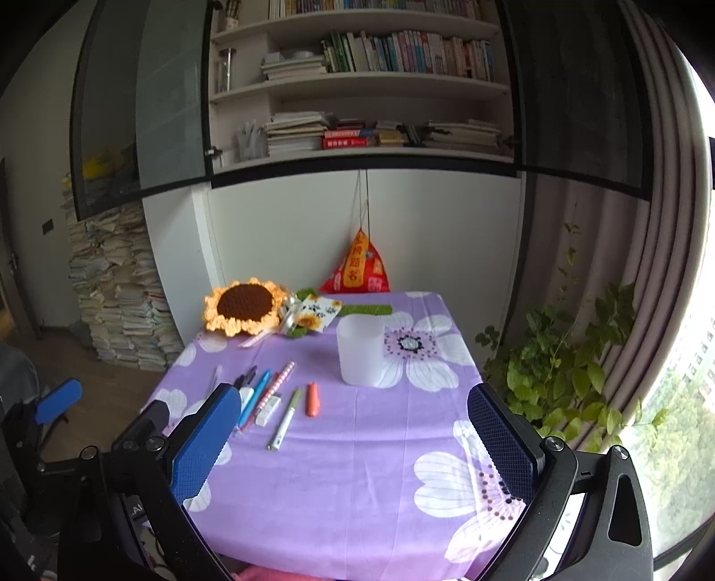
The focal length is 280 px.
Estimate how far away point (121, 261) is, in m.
0.893
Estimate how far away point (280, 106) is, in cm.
83.6
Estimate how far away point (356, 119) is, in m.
0.808
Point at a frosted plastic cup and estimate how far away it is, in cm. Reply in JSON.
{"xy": [366, 330], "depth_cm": 42.9}
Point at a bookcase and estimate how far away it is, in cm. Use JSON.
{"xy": [403, 97], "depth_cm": 86.7}
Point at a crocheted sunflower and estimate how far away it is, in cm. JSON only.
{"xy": [239, 307], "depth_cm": 54.5}
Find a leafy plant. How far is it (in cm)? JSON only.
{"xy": [549, 378], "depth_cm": 52.7}
